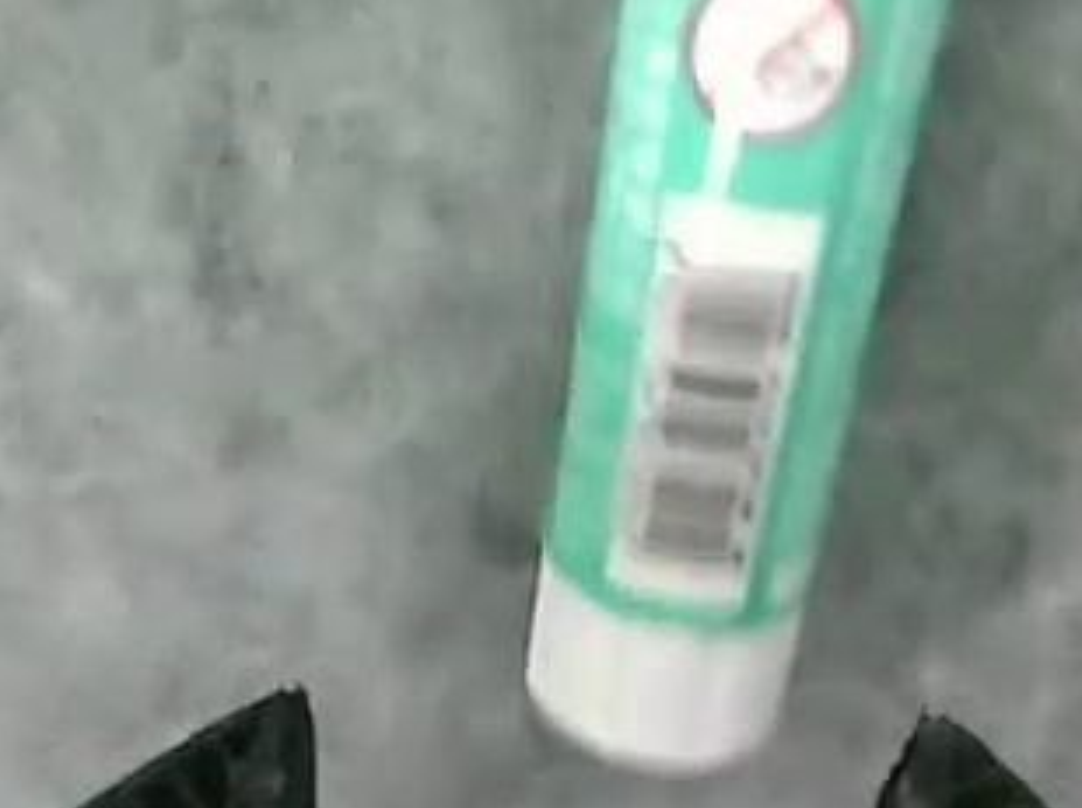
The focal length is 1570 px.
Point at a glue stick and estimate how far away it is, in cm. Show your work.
Pixel: (751, 190)
Edges: (600, 173), (889, 226)
Size in pixels = √((889 − 600)² + (226 − 173)²) = 294 px
Real size ≈ 1.9 cm
Depth = focal length × real size ÷ size in pixels = 1570 × 1.9 ÷ 294 = 10.1 cm
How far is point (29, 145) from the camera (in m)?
0.119
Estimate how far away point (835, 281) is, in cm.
10.2
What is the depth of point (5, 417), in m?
0.129
